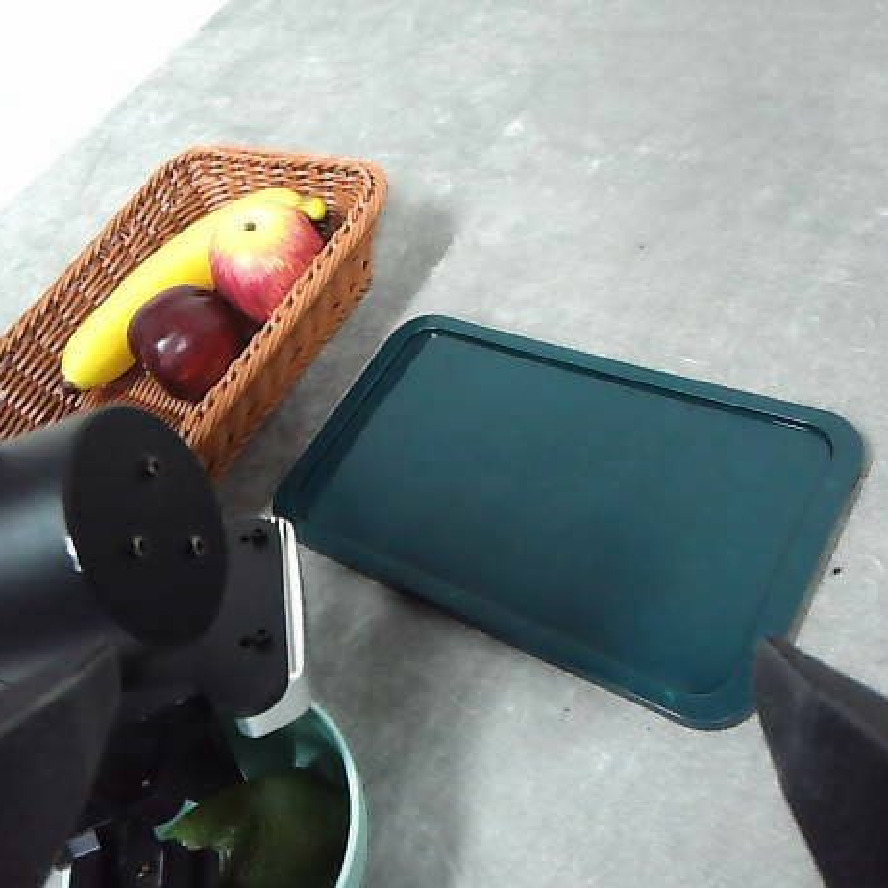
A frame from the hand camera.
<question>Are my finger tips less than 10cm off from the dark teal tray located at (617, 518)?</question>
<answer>no</answer>
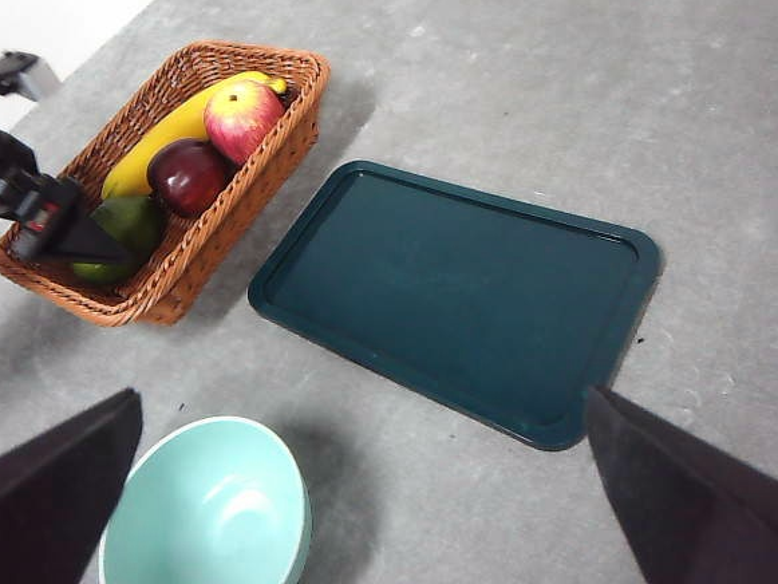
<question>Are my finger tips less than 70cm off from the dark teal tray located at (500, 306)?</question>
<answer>yes</answer>
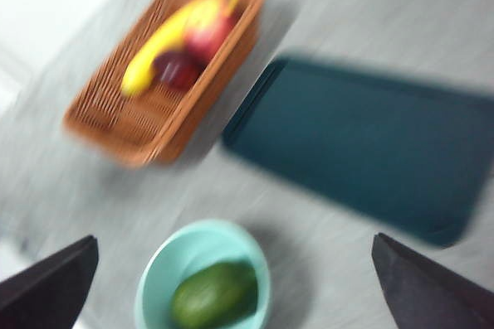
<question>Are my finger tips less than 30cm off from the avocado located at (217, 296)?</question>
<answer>yes</answer>
